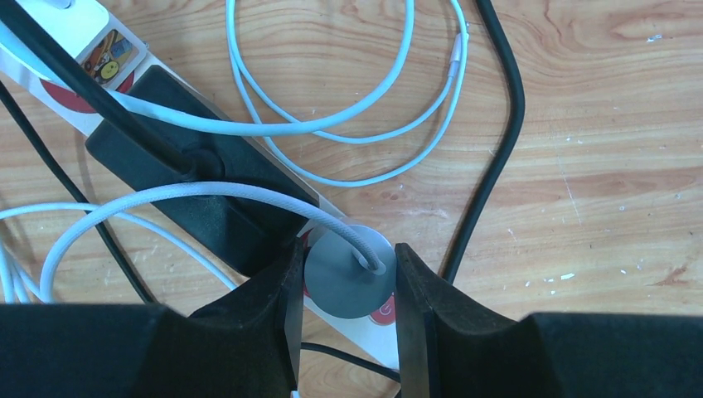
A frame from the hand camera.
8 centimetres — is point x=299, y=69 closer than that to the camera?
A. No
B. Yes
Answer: A. No
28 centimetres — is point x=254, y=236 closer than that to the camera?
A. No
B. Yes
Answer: B. Yes
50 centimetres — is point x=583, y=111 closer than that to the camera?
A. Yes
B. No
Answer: A. Yes
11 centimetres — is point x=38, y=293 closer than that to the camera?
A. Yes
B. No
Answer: B. No
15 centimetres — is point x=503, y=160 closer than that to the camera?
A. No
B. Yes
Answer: A. No
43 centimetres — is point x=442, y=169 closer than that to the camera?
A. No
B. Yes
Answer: B. Yes
